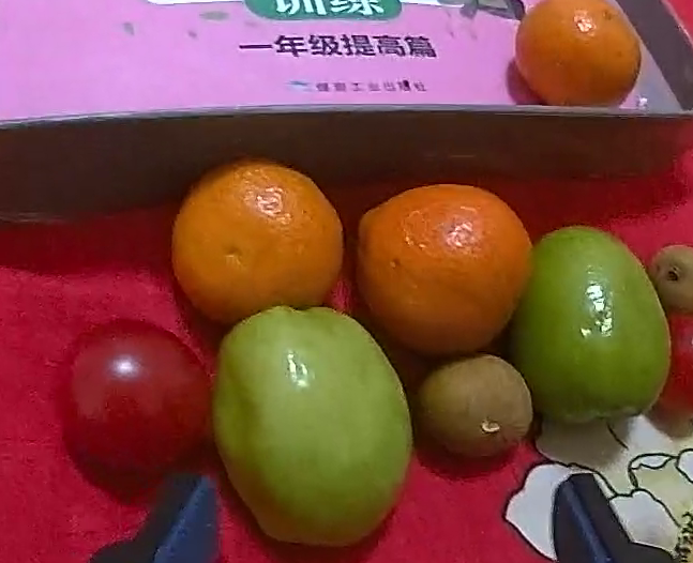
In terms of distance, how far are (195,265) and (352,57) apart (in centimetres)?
8.9

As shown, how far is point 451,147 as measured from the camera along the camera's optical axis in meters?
0.163

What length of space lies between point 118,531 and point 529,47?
172 mm

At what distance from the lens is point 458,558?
0.465ft

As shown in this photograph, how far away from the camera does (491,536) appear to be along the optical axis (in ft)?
0.477

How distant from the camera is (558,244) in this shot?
0.525 feet

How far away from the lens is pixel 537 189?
0.629 feet

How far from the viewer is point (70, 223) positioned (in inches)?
5.86

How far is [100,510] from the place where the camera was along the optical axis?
126 millimetres

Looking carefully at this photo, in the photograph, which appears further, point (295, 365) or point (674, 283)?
point (674, 283)

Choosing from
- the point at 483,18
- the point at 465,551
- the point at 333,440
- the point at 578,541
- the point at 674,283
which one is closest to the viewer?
the point at 578,541

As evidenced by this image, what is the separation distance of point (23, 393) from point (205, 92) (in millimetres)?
91

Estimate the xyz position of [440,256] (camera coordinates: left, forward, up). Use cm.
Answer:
(-2.1, 14.4, 0.6)

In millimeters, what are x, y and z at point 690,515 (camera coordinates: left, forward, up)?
(-96, 159, -65)

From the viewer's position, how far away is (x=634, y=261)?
0.529ft

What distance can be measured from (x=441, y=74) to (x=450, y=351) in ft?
0.304

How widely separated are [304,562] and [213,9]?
15.6cm

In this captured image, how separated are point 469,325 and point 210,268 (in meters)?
0.059

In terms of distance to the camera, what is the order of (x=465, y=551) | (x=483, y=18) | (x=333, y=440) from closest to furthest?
(x=333, y=440)
(x=465, y=551)
(x=483, y=18)

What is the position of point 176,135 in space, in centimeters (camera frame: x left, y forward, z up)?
(3.6, 13.3, 3.1)

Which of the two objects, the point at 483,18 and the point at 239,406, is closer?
the point at 239,406

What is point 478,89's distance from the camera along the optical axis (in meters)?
0.198

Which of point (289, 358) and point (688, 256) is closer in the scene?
point (289, 358)
